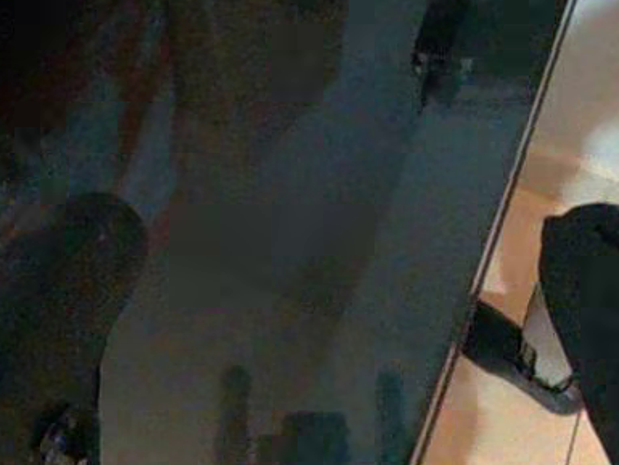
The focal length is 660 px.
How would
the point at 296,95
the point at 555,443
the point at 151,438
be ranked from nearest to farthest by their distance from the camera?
the point at 151,438
the point at 296,95
the point at 555,443

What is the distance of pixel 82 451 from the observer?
82 millimetres

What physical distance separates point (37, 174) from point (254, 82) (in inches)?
3.70

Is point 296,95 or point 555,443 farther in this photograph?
point 555,443

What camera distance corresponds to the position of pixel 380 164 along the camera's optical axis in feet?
0.839

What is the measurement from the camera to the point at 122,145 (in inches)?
10.10

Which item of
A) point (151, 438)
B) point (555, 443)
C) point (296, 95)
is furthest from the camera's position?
point (555, 443)

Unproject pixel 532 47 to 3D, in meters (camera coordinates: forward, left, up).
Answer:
(0.271, -0.093, 0.077)

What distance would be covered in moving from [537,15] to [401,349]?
0.500ft

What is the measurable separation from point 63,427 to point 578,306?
0.070 m

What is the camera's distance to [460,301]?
242mm

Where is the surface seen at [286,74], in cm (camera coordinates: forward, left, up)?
(26.6, 0.9, 6.5)

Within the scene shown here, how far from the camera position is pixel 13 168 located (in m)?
0.253

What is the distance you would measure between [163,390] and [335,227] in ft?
0.278

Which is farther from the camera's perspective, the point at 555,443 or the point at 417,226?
the point at 555,443

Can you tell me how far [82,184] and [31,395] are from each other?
0.198 m

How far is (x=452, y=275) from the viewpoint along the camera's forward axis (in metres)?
0.245

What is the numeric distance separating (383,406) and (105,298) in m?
0.162

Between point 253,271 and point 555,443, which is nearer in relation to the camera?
point 253,271

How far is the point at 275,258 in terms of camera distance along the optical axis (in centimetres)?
24.5

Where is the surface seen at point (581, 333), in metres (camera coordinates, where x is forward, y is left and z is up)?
(0.094, -0.037, -0.014)

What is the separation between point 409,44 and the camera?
27.1 cm

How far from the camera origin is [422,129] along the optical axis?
0.260 metres
